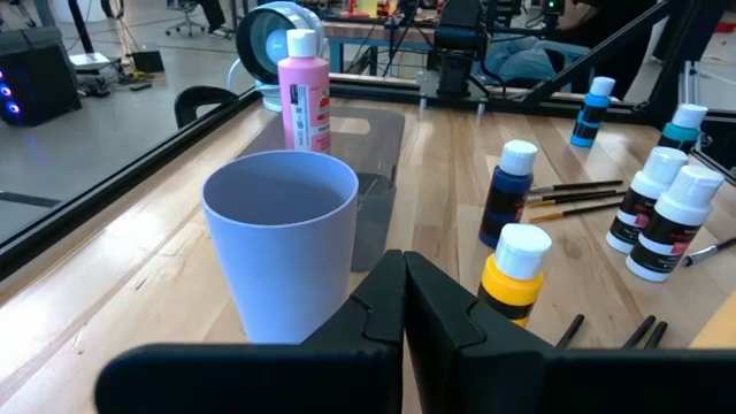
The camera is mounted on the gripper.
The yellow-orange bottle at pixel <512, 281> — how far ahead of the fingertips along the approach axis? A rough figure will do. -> 9 centimeters forward.
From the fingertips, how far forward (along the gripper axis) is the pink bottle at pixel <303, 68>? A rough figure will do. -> Around 28 centimeters forward.
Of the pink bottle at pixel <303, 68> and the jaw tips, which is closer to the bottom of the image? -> The jaw tips are nearer the bottom of the image than the pink bottle at pixel <303, 68>.
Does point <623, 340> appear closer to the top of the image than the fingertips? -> No.
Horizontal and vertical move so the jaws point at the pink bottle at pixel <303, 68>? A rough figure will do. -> Move 7 centimeters to the left and 6 centimeters up to align with the pink bottle at pixel <303, 68>.
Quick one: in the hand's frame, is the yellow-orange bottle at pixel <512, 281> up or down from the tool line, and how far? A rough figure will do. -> The TCP, moving up or down in gripper coordinates to center on the yellow-orange bottle at pixel <512, 281>, needs to go 5 centimeters down.
